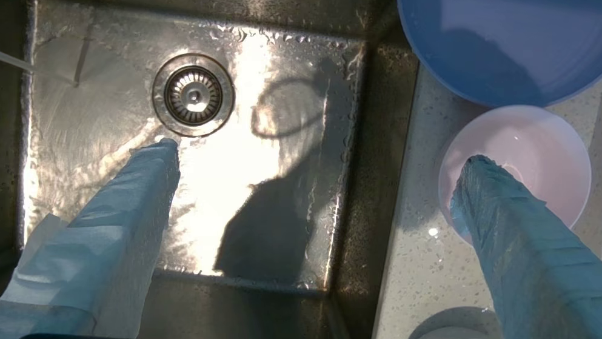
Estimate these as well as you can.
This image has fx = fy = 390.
From where this photo was taken, how far away is the pale pink bowl at 523,158, in inches?
Answer: I'd say 13.9 in.
How far from the camera would you say the strainer at 193,94 is, in inches?
Answer: 22.1 in from the camera.
Is the point at 248,200 at less than 49 in from the camera? True or false?
Answer: True.
How far away from the viewer does the counter at 417,256 sit, in inches?
Answer: It's 14.3 in away.
